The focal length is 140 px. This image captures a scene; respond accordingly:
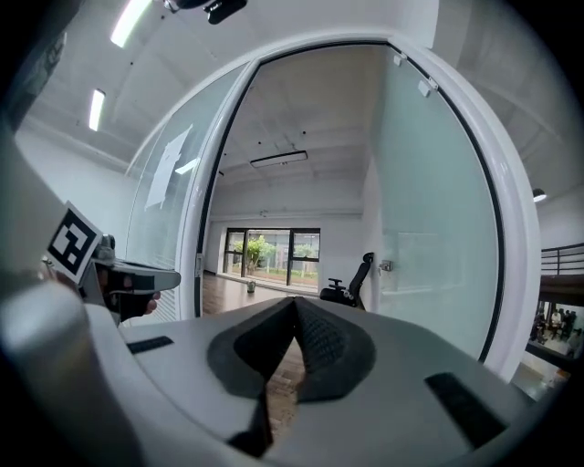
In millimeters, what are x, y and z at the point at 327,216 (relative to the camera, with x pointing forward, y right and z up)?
(3332, 848, 386)

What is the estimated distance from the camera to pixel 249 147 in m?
2.883

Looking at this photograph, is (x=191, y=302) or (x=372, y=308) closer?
(x=191, y=302)

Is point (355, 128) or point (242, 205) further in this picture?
point (242, 205)

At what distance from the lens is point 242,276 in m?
4.692

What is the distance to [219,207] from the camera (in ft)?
16.601

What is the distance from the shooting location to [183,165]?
500mm

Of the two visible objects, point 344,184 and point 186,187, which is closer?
point 186,187

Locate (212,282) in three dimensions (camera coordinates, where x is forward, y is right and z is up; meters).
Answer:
(3.784, -2.505, -1.559)

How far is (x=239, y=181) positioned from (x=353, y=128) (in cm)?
398.1

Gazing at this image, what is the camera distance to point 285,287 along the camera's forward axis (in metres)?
3.894

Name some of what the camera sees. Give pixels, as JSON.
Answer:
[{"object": "glass door", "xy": [429, 227]}]

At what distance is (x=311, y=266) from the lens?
3.888 meters

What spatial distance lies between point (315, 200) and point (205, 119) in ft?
10.800

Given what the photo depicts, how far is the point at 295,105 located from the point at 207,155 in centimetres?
232.0

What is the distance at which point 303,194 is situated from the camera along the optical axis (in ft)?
12.464

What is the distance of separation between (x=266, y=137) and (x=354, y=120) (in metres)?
1.770

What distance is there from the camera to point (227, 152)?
3.064 m
